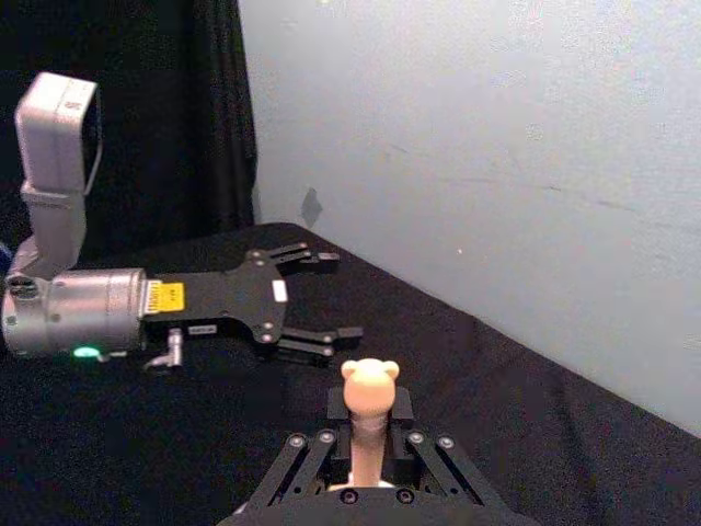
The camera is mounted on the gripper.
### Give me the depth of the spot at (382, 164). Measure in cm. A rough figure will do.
60cm

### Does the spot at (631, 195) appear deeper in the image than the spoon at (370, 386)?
yes

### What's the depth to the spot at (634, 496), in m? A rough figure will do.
0.31m

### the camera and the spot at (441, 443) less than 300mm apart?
yes

